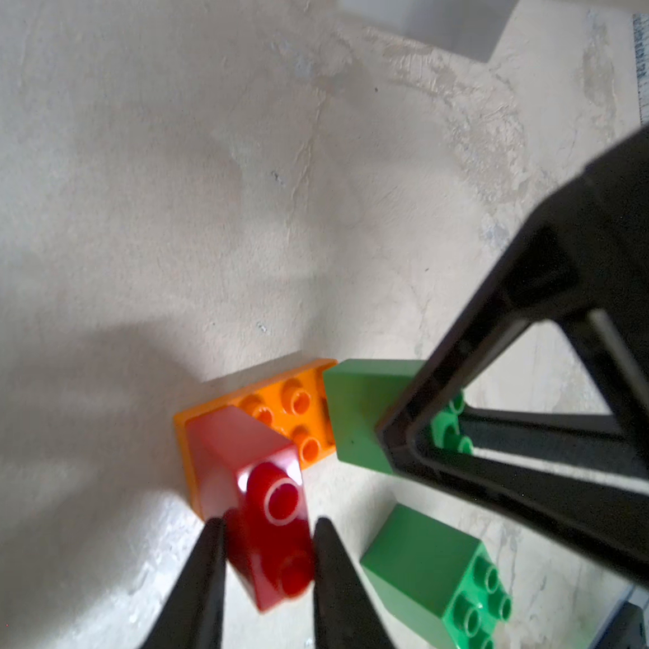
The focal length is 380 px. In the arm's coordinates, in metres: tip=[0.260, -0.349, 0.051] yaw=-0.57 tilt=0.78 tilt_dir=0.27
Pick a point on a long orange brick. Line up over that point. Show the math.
Long orange brick: pixel (291, 400)
Going straight down, the gripper lands at: (273, 538)
Error right in the picture ≈ 0.022 m
Error up in the picture ≈ 0.029 m
Picture right, in the arm's axes = (cos(yaw), sin(yaw)) = (cos(-0.57), sin(-0.57)) = (0.842, -0.540)
Picture up, in the arm's axes = (-sin(yaw), cos(yaw)) = (0.540, 0.842)
Move = error right × picture right + error up × picture up = 0.022 × (0.842, -0.540) + 0.029 × (0.540, 0.842) = (0.034, 0.013) m
Target = tip + move = (0.260, -0.349) + (0.034, 0.013) = (0.294, -0.336) m
Length of the move = √(0.034² + 0.013²) = 0.036 m
Lined up to begin with (within 0.02 m)? 0.036 ≥ 0.02, so no
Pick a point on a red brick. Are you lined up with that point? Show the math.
Red brick: pixel (248, 464)
Going straight down, the gripper lands at: (273, 538)
Error right in the picture ≈ -0.012 m
Error up in the picture ≈ 0.021 m
Picture right, in the arm's axes = (cos(yaw), sin(yaw)) = (cos(-0.57), sin(-0.57)) = (0.842, -0.540)
Picture up, in the arm's axes = (-sin(yaw), cos(yaw)) = (0.540, 0.842)
Move = error right × picture right + error up × picture up = -0.012 × (0.842, -0.540) + 0.021 × (0.540, 0.842) = (0.001, 0.024) m
Target = tip + move = (0.260, -0.349) + (0.001, 0.024) = (0.261, -0.325) m
Length of the move = √(0.001² + 0.024²) = 0.024 m
Lined up (within 0.02 m)? 0.024 ≥ 0.02, so no
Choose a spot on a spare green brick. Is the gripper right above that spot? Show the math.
Spare green brick: pixel (428, 570)
Going straight down, the gripper lands at: (273, 538)
Error right in the picture ≈ 0.072 m
Error up in the picture ≈ -0.030 m
Picture right, in the arm's axes = (cos(yaw), sin(yaw)) = (cos(-0.57), sin(-0.57)) = (0.842, -0.540)
Picture up, in the arm's axes = (-sin(yaw), cos(yaw)) = (0.540, 0.842)
Move = error right × picture right + error up × picture up = 0.072 × (0.842, -0.540) + (-0.030) × (0.540, 0.842) = (0.044, -0.064) m
Target = tip + move = (0.260, -0.349) + (0.044, -0.064) = (0.304, -0.413) m
Length of the move = √(0.044² + (-0.064)²) = 0.078 m
Lined up (within 0.02 m)? 0.078 ≥ 0.02, so no
